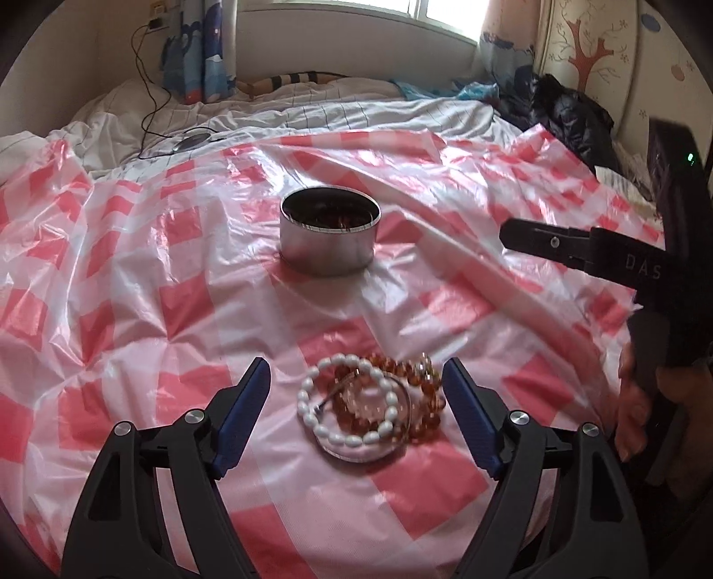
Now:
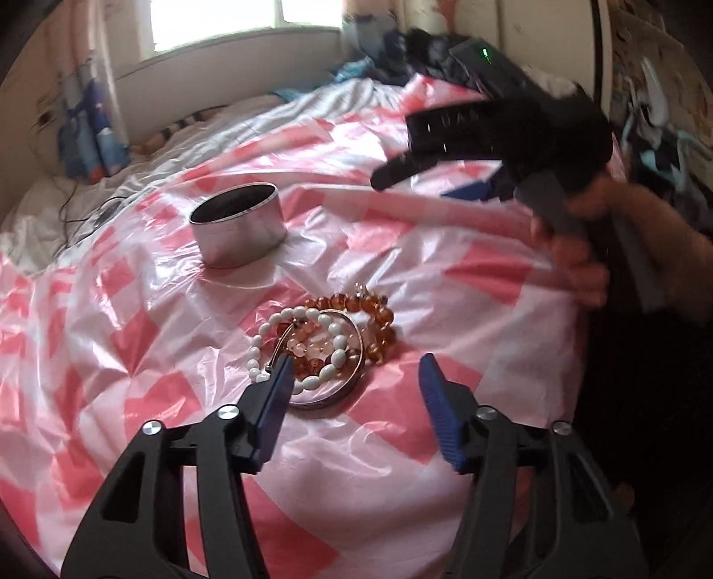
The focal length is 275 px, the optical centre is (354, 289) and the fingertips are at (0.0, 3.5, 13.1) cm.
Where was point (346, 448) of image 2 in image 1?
[361, 507]
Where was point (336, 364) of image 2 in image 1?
[381, 434]
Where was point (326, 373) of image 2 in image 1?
[370, 439]
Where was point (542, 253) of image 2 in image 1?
[586, 388]
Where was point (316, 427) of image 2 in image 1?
[342, 480]
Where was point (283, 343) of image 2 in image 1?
[339, 390]
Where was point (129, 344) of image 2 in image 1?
[177, 306]
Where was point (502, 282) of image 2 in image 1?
[543, 404]
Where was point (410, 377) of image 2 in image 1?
[435, 466]
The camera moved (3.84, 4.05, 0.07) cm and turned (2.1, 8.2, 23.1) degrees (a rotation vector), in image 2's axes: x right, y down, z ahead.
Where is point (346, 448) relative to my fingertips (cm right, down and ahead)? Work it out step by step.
Match in image 1: (361, 507)
Lens distortion: too large to triangulate
Estimated depth: about 11.2 cm
Right of the camera: about -0.4 cm
Down from the camera: about 7.4 cm
Offset = (right, down, depth) - fingertips = (-0.4, 7.4, 11.2) - (0.0, 3.5, 13.1) = (-0.4, 3.9, -1.9) cm
Between the fingers? no
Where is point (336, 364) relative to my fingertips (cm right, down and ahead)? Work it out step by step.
Match in image 1: (381, 434)
Lens distortion: too large to triangulate
Estimated depth: about 14.4 cm
Right of the camera = (x - centre x) * depth / focal length = (336 - 354) * 14.4 / 275 = -0.9 cm
Down from the camera = (y - centre y) * depth / focal length = (364 - 289) * 14.4 / 275 = 3.9 cm
Offset = (right, down, depth) - fingertips = (-0.9, 3.9, 14.4) - (0.0, 3.5, 13.1) = (-0.9, 0.4, 1.3) cm
Between the fingers? maybe
